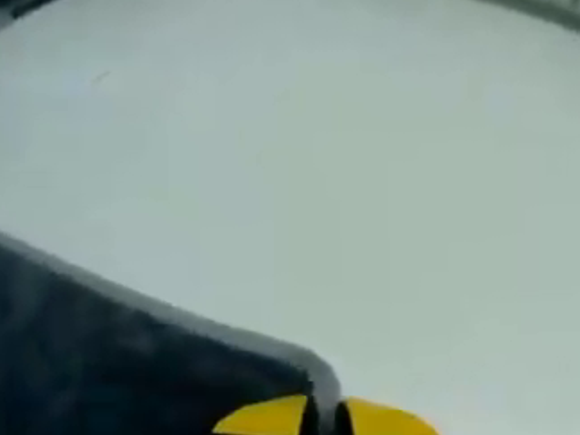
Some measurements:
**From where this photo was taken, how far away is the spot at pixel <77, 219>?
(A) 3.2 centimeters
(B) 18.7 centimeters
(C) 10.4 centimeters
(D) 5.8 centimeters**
(B)

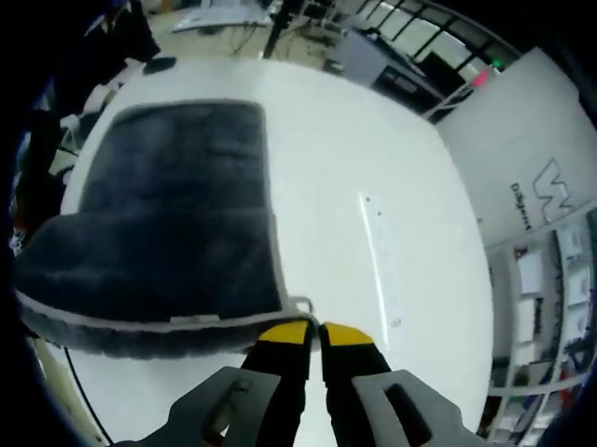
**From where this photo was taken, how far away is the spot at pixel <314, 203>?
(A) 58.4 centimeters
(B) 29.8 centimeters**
(B)

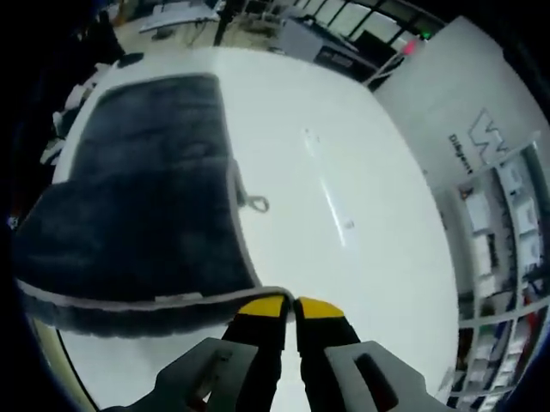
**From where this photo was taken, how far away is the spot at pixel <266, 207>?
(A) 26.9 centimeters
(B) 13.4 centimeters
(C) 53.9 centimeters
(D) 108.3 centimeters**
(A)

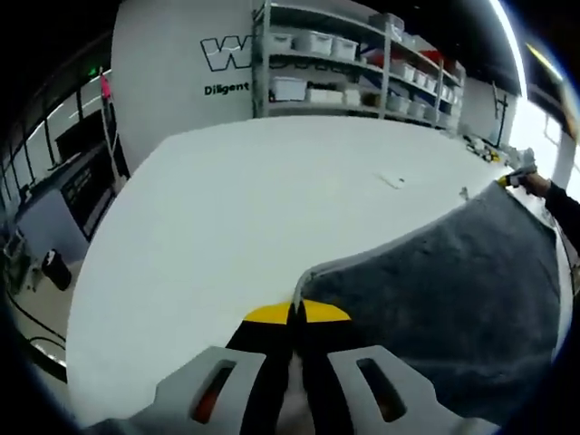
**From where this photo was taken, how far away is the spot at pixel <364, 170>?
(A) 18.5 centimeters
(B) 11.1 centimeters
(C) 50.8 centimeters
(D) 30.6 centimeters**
(D)

